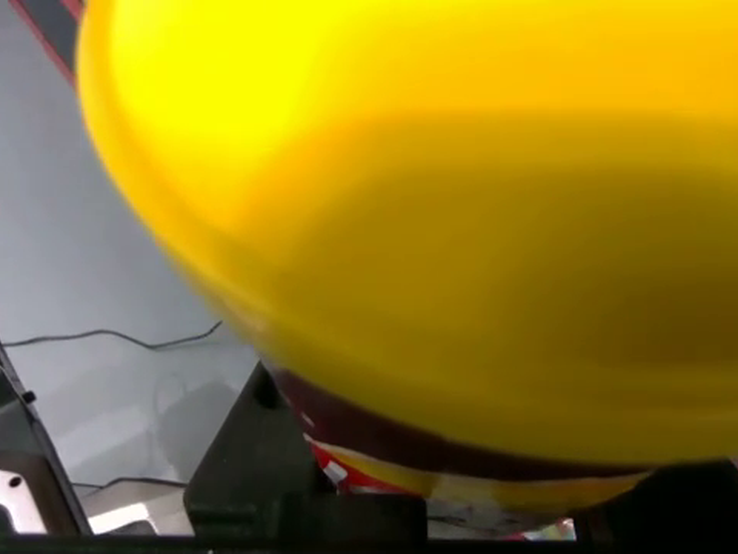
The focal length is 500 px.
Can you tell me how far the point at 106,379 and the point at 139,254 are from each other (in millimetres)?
346

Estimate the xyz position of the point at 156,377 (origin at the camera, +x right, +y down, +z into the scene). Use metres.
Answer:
(-0.512, 0.245, 1.259)

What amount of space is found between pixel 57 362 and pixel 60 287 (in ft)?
0.673

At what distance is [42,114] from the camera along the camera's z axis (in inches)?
64.93

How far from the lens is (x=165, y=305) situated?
1.344 meters

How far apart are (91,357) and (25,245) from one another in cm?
39.2

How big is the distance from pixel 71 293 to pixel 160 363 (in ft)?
1.041

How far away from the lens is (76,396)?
48.69 inches

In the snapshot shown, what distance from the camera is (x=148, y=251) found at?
141.8 centimetres

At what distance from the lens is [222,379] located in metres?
1.257

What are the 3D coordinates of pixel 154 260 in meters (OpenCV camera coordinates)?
(-0.574, -0.042, 1.404)

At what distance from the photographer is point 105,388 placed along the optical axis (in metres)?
1.245

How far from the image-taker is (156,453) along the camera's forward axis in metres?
1.177

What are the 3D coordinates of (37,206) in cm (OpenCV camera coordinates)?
(-92.2, -19.5, 147.4)

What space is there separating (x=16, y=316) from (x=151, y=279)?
1.056ft

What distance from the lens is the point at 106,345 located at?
1296mm

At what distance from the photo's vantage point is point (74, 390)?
1.243 m
